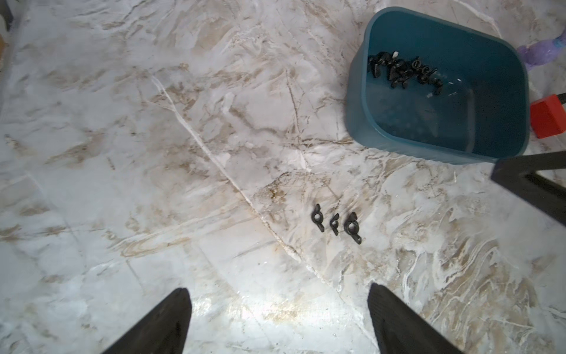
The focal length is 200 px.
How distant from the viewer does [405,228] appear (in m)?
0.29

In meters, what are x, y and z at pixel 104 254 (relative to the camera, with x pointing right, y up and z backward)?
(-0.202, -0.075, -0.228)

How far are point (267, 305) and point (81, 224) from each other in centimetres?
23.5

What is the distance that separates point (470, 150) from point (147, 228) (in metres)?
0.48

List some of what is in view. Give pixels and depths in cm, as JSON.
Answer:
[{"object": "storage box", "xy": [496, 101], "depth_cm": 29.8}]

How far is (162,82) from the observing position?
25.7 cm

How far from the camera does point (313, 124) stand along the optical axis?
0.28 metres

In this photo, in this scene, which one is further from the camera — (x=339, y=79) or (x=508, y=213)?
(x=508, y=213)

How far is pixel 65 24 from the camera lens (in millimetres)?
246

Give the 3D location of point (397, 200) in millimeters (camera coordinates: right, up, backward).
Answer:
(175, -22, -294)

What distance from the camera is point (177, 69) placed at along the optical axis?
262 mm

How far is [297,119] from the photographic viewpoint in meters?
0.28

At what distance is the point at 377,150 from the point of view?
0.974 ft

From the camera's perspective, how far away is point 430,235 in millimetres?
296

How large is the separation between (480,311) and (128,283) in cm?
48.6

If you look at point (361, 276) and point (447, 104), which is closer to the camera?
point (361, 276)

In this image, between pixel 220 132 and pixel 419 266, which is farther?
pixel 419 266

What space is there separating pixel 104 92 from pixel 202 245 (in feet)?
0.71
